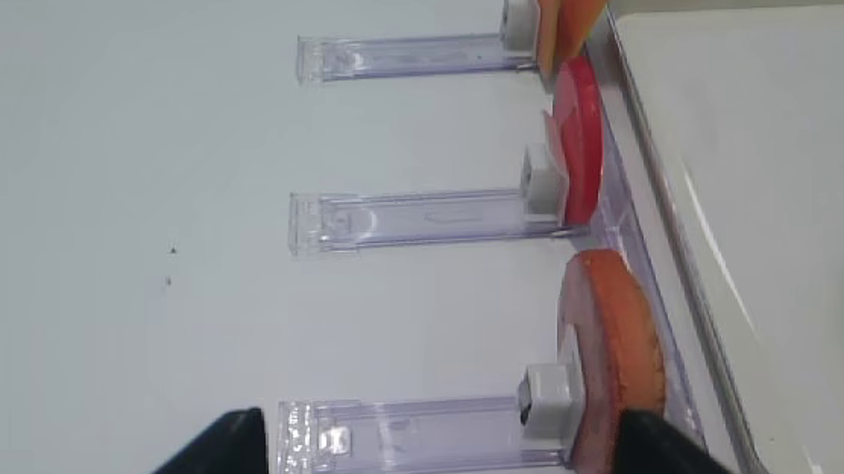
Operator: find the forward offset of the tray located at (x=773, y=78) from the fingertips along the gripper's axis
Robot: 36.1 cm
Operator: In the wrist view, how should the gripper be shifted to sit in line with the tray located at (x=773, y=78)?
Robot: Right: 20.8 cm / up: 0.9 cm
